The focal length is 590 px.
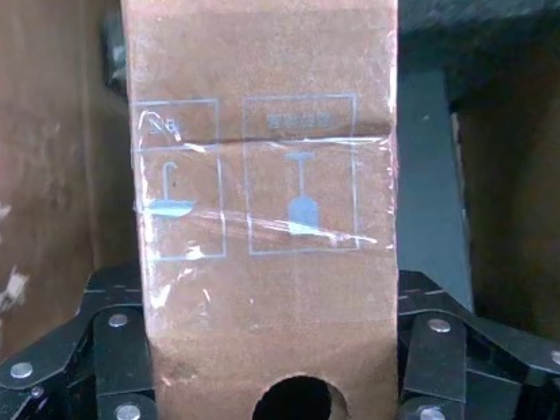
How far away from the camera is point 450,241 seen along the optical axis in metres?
0.440

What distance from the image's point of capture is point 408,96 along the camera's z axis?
0.429 meters

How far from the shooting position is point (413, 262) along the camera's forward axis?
435 mm

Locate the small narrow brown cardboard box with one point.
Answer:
(261, 204)

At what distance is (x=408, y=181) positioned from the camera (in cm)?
43.4

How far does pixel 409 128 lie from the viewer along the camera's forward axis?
432 millimetres
